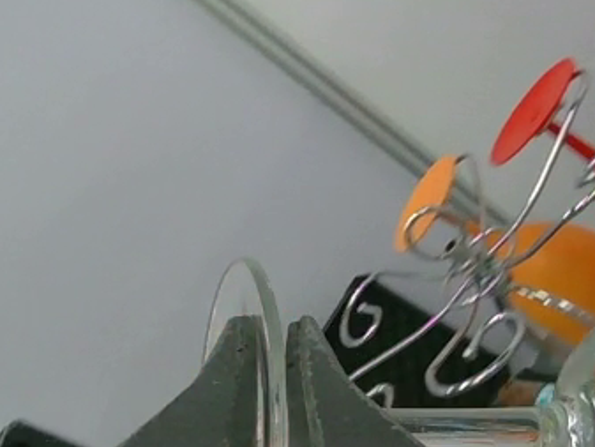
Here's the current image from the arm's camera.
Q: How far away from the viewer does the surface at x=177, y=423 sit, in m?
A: 0.091 m
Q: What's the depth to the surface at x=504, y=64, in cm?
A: 80.7 cm
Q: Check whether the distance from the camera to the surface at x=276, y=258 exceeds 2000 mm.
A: No
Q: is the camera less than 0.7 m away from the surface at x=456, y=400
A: No
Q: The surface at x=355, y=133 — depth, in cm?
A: 100.9 cm
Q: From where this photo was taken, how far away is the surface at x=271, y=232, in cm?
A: 94.3 cm
